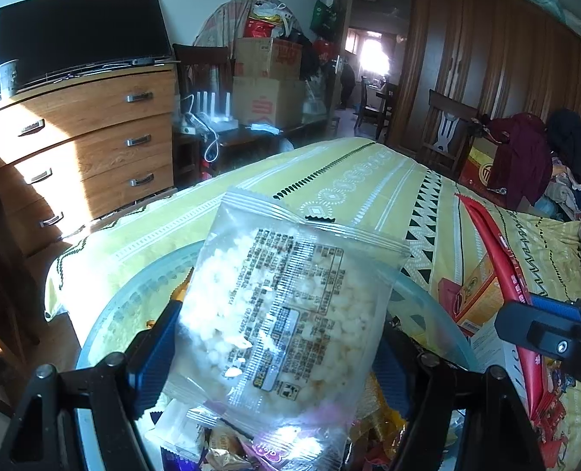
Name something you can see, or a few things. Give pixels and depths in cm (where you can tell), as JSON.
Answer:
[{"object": "long red stick sachet", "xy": [496, 259]}, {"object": "round pale-blue translucent plastic basin", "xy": [122, 306], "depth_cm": 16.5}, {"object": "yellow patterned cover", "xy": [358, 178], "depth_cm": 79.9}]

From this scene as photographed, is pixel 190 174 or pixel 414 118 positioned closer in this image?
pixel 190 174

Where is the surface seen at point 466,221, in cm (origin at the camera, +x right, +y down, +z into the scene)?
(60.9, -5.0, 75.9)

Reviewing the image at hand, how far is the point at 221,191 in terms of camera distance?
56.1cm

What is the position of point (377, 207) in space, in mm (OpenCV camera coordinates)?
(230, -74, 664)

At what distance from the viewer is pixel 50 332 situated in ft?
1.785

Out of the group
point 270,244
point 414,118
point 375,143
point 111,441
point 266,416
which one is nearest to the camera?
point 111,441

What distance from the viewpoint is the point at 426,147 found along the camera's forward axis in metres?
1.743

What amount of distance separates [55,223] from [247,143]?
3.367ft

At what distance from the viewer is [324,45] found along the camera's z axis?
6.664ft

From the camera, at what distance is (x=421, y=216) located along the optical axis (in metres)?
0.693

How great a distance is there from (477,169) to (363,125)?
283.4 cm

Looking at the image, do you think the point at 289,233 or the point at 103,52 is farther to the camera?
the point at 103,52

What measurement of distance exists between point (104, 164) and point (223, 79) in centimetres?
98.9

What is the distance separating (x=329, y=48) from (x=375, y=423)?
8.463 ft

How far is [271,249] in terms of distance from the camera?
99mm

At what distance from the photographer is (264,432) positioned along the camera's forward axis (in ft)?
0.234

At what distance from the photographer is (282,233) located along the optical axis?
0.335 ft
